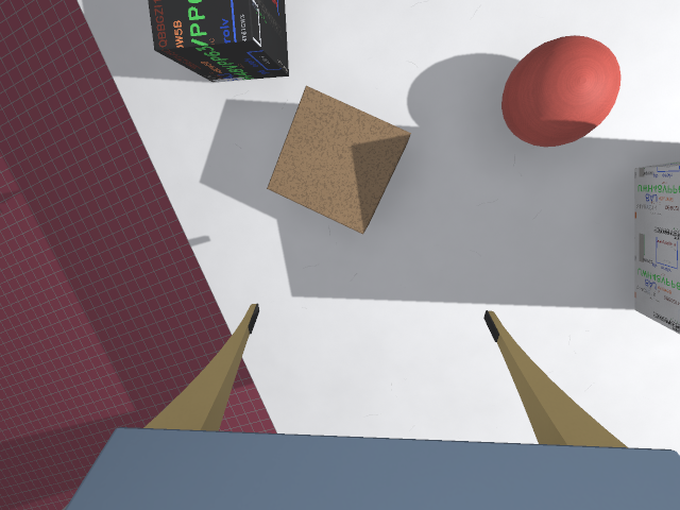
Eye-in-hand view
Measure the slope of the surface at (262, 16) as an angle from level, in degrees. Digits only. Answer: 90
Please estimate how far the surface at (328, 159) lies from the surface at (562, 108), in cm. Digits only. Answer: 14.6
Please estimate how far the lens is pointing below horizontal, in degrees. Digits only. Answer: 75
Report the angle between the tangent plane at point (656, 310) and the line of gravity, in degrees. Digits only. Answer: 0
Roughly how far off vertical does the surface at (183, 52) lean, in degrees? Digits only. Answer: 1
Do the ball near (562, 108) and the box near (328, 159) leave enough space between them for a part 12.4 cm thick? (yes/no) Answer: no
